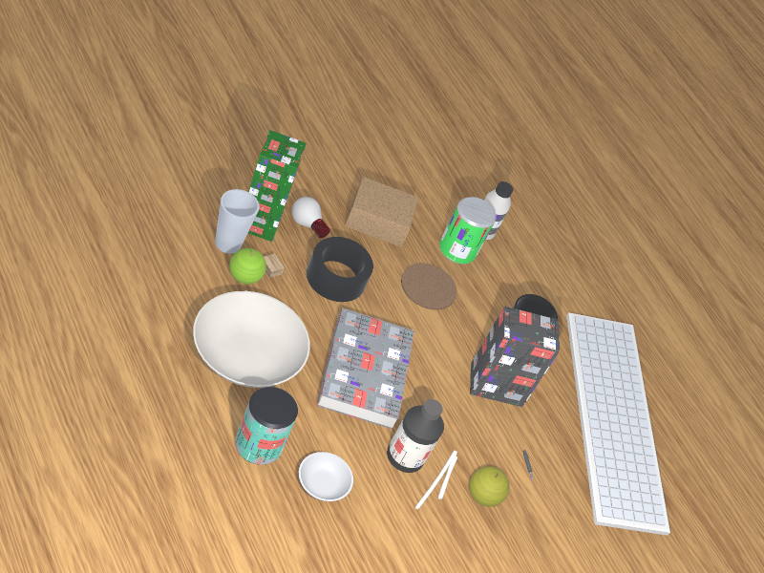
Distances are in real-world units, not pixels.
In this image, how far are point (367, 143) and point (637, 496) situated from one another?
2.823 ft

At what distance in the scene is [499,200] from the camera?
2268 millimetres

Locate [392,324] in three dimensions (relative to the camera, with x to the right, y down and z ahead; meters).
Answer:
(0.017, 0.064, 2.093)

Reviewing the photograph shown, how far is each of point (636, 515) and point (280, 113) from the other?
3.332 ft

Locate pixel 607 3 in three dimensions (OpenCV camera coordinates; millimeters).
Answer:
(549, -688, 2992)

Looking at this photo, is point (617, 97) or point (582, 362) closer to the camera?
point (582, 362)

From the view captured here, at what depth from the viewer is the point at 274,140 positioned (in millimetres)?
2064

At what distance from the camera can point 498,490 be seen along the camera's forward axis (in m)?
1.91

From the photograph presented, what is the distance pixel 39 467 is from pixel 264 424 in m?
0.33

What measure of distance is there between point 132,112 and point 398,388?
742 mm

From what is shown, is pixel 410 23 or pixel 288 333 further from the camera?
pixel 410 23

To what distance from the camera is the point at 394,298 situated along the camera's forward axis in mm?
2174

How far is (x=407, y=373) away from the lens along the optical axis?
2.07 metres

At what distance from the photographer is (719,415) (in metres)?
2.22

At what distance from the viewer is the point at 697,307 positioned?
239.1 centimetres

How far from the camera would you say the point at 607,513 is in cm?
198.9

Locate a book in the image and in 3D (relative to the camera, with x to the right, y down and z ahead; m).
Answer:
(366, 369), at (-0.026, 0.135, 2.015)

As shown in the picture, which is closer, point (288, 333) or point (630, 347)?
point (288, 333)
